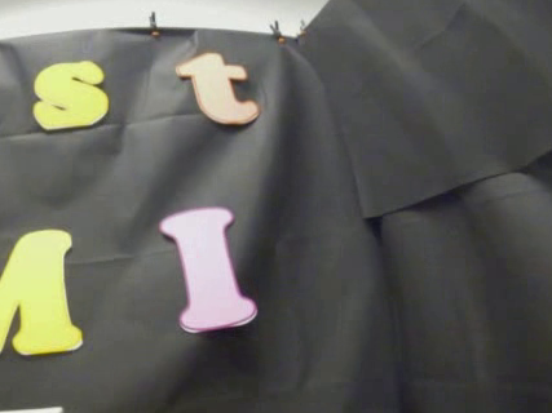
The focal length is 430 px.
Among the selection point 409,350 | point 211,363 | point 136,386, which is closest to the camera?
point 136,386

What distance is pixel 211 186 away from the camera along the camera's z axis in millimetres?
950

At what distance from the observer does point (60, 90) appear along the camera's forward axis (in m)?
0.92

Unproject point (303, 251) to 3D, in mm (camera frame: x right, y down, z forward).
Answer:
(63, 112, 963)

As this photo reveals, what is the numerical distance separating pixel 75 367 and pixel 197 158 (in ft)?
1.97

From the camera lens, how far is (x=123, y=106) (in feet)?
3.19

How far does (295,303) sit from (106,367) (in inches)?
17.27

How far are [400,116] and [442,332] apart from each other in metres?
0.52

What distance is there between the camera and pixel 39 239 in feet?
2.51

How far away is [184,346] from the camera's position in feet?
2.51

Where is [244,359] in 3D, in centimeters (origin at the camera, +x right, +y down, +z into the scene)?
(-5.3, 35.5, 81.2)

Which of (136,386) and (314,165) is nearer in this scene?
(136,386)

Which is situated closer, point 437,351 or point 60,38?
point 437,351

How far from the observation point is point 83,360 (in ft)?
2.25

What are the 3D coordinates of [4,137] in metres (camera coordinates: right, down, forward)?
(-0.602, -0.223, 0.824)

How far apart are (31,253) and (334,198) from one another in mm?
723

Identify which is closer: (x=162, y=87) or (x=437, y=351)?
(x=437, y=351)

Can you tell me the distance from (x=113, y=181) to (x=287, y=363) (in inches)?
23.47

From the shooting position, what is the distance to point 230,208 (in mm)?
933

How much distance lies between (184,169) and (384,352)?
66.7 centimetres

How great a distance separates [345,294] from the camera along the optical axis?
3.114 ft

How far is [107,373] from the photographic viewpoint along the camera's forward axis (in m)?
0.69

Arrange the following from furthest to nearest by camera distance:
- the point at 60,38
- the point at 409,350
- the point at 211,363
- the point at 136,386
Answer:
the point at 60,38 → the point at 409,350 → the point at 211,363 → the point at 136,386
